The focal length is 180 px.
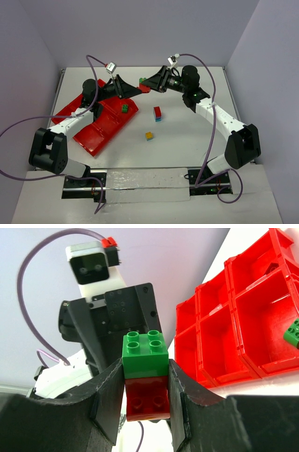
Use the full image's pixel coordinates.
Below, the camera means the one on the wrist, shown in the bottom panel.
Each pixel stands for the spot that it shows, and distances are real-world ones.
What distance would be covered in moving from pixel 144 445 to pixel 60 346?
547mm

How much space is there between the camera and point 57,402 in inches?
2.37

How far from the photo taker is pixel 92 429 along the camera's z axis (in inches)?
2.75

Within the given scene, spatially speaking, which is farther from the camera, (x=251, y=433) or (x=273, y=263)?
(x=273, y=263)

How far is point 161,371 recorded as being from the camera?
0.13 m

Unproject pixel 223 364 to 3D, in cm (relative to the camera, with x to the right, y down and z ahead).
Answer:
(18.7, 6.8, 48.5)

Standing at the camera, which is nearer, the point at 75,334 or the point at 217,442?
the point at 217,442

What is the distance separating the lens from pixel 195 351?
61.3 cm

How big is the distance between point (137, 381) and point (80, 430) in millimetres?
71

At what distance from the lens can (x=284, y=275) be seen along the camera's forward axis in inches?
12.49

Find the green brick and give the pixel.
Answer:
(293, 333)

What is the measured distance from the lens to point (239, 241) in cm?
57.2

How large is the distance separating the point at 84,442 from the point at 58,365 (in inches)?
15.62

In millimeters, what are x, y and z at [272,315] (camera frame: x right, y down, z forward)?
(264, -53, 403)

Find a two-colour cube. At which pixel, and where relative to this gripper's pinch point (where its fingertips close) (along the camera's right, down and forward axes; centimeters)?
(145, 375), offset (0.0, 0.7, -2.0)

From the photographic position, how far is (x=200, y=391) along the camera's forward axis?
80mm

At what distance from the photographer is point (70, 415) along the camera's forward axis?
0.171 ft

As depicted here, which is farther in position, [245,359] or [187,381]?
[245,359]

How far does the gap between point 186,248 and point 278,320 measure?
44.7 cm
